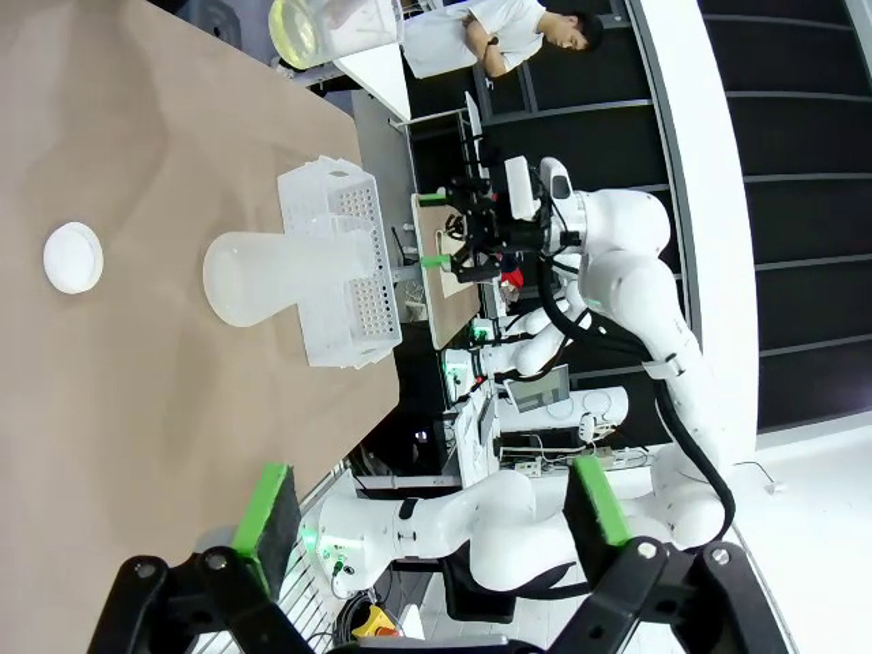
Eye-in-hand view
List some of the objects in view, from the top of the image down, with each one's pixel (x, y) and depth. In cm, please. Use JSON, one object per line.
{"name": "white round lid", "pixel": [72, 254], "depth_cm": 29.6}
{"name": "clear plastic container", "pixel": [248, 278], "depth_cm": 53.5}
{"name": "white plastic basket", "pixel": [354, 323], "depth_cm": 83.7}

